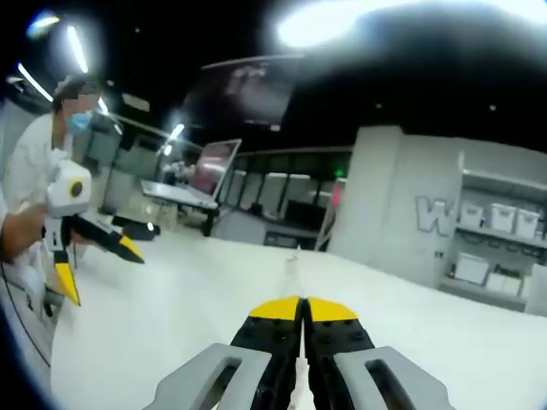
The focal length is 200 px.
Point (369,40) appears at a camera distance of 1595 millimeters.
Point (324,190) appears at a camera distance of 3792 millimeters.
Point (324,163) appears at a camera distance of 3909 millimeters.
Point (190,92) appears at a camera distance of 861 millimeters.
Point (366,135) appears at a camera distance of 3077 millimeters.
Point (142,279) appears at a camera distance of 288 millimeters.
